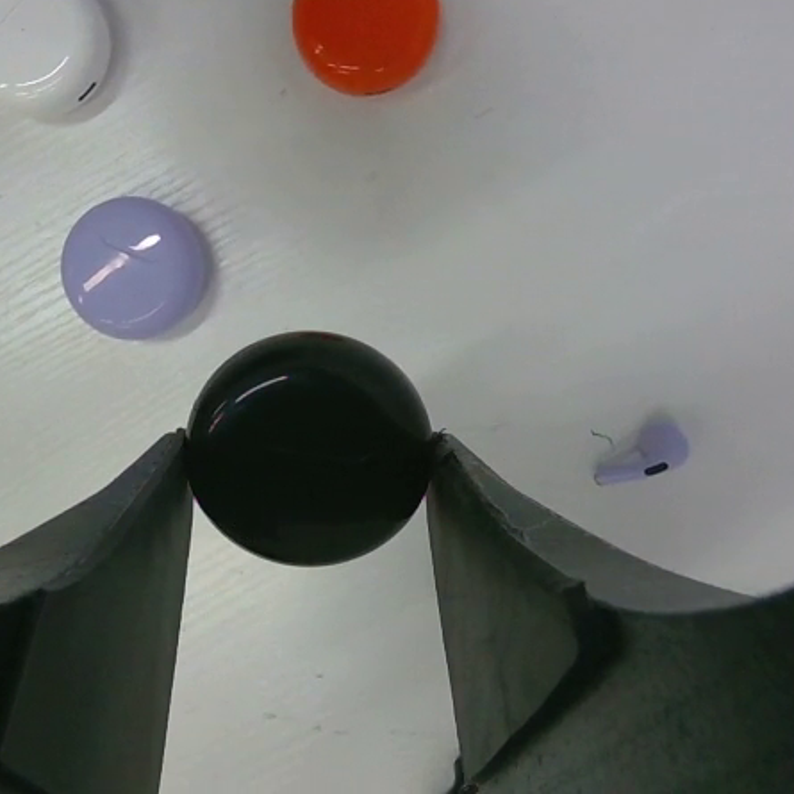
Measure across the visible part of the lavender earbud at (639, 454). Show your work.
True size ≈ 3.3 cm
Edges: (594, 474), (685, 435)
Size in pixels = √((685 - 594)² + (474 - 435)²) = 99 px
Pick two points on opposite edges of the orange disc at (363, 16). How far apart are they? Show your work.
True size ≈ 4.7 cm
Edges: (293, 16), (438, 16)
Size in pixels = 438 - 293 = 145 px
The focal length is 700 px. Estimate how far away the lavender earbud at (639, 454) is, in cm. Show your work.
Depth = focal length · true size / size in pixels = 700 · 3.3 / 99 = 23.3 cm
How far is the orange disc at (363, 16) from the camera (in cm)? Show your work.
Depth = focal length · true size / size in pixels = 700 · 4.7 / 145 = 22.7 cm
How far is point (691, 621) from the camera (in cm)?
4.5
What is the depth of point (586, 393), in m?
0.246
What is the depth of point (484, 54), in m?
0.240
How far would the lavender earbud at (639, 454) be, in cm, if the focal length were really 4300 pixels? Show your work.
Depth = focal length · true size / size in pixels = 4300 · 3.3 / 99 = 143.3 cm
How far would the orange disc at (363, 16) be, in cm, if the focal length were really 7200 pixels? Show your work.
Depth = focal length · true size / size in pixels = 7200 · 4.7 / 145 = 233.4 cm
